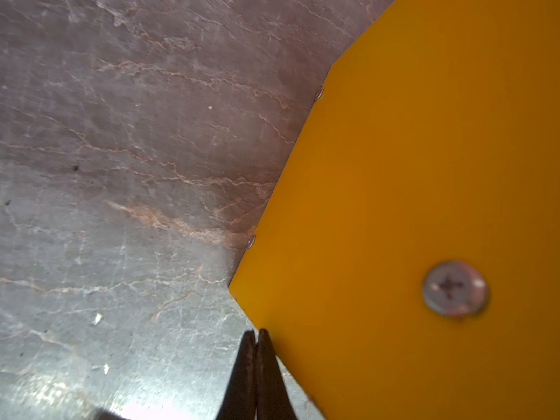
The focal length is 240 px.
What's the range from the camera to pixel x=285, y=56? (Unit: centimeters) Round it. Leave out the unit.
20
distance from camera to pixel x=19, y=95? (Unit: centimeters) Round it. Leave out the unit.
12
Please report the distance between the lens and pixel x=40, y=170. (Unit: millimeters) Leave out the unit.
126
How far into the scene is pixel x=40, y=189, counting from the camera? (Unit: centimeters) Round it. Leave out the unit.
13
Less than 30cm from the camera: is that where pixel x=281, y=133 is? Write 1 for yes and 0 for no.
1
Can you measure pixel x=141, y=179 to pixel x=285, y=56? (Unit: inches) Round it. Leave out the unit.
6
